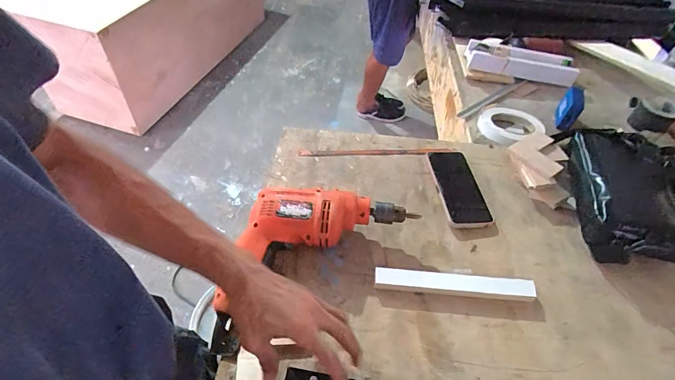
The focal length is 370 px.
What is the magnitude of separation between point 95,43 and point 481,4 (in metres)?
1.510

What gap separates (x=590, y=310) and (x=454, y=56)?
714mm

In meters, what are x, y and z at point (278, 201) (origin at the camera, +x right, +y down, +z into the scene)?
(-0.086, 0.017, 0.540)

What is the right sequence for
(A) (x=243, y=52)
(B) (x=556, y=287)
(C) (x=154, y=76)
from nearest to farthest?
(B) (x=556, y=287) < (C) (x=154, y=76) < (A) (x=243, y=52)

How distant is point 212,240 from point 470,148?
20.41 inches

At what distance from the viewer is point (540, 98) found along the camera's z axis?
0.878 meters

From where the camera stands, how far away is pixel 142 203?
0.381 metres

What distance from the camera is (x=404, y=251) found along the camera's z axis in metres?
0.573

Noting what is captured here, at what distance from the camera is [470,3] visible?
102.2cm

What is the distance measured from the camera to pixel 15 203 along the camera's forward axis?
236 mm

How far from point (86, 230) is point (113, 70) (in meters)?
1.647

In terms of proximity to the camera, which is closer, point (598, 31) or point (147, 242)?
point (147, 242)

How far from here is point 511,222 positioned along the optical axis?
61.2 centimetres

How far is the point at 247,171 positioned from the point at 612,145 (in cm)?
142.8

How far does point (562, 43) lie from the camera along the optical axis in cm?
97.6

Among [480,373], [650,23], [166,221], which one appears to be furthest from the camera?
[650,23]

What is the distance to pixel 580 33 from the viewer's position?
108.2 cm

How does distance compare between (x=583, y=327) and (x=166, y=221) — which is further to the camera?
(x=583, y=327)

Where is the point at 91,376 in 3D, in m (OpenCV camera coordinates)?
(-0.188, 0.142, 0.283)

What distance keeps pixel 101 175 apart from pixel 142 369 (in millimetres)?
190

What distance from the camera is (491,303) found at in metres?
0.517

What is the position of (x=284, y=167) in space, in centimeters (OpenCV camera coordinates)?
(-9.8, -4.2, 67.8)

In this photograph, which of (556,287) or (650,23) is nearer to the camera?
(556,287)
